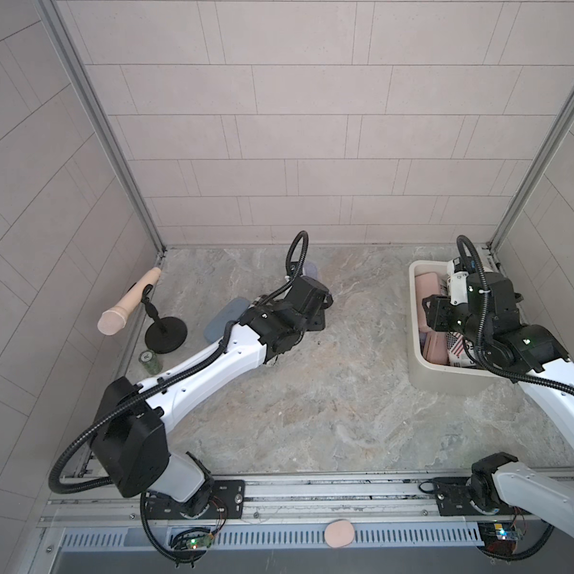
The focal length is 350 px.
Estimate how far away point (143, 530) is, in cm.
68.2
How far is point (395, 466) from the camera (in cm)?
78.7
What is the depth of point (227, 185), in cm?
108.0
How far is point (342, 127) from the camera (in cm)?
94.5
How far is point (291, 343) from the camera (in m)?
0.592
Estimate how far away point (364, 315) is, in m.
1.046
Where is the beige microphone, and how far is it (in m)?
(112, 320), 0.729 m
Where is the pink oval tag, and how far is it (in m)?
(339, 533), 0.684 m
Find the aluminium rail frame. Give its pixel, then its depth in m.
(282, 511), 0.729 m
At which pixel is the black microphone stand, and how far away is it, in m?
(165, 335), 0.970 m
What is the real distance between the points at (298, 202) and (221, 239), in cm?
32.0
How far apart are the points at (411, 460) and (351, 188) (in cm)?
76.1
